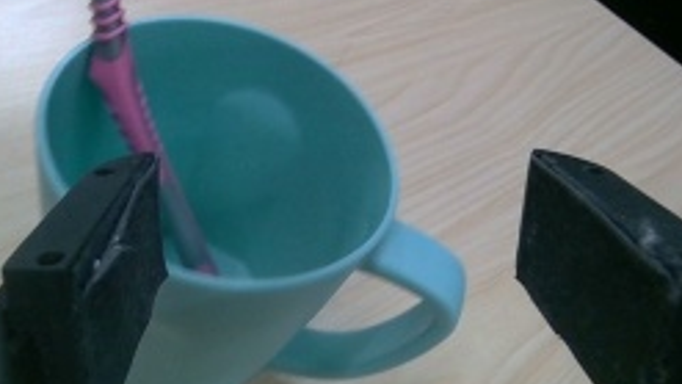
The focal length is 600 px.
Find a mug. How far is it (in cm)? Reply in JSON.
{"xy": [252, 238], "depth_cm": 21.9}
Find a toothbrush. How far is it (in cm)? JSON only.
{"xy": [117, 56], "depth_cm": 14.5}
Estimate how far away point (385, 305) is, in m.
0.247
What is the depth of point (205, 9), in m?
0.342
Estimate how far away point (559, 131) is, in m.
0.369
